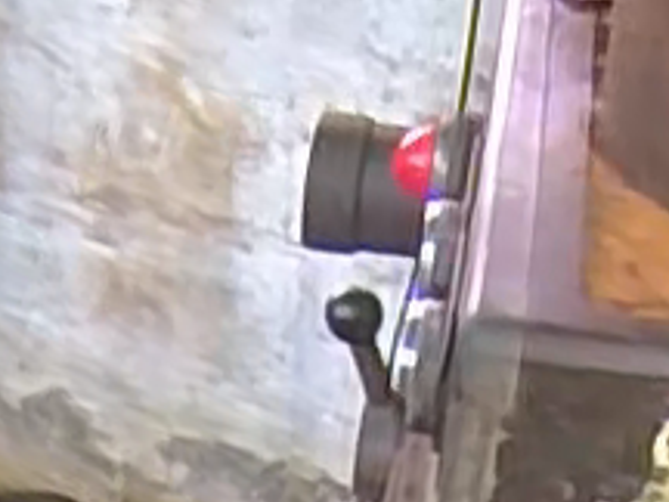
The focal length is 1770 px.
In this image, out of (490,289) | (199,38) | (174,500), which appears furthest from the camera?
(174,500)

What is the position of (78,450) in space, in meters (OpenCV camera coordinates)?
(-0.317, 0.248, 2.187)

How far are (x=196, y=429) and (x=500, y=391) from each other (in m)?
1.72

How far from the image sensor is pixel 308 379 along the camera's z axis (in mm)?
2019

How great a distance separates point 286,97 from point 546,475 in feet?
4.83

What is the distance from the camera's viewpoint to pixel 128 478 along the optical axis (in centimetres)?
217.9

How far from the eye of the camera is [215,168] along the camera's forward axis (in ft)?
6.43

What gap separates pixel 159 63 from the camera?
1.92m

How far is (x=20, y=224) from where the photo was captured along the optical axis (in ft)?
6.88

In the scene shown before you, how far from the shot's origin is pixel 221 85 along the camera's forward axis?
6.258 ft

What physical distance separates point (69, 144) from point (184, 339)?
26.4cm

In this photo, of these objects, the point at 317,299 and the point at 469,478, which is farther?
the point at 317,299

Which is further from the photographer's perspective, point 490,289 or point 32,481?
point 32,481

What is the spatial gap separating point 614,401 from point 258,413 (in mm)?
1666

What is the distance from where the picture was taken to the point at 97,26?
6.352 ft

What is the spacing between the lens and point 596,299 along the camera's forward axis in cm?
43.5

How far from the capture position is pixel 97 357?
2130 millimetres

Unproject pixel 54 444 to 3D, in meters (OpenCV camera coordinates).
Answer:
(-0.349, 0.241, 2.196)

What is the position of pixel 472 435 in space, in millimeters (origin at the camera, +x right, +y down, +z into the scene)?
(33, 44, 431)

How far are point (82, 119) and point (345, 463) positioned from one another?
494 mm

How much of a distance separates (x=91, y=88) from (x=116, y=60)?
0.05 metres

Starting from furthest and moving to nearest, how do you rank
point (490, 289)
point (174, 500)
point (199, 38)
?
point (174, 500) → point (199, 38) → point (490, 289)

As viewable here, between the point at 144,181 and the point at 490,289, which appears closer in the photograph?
the point at 490,289
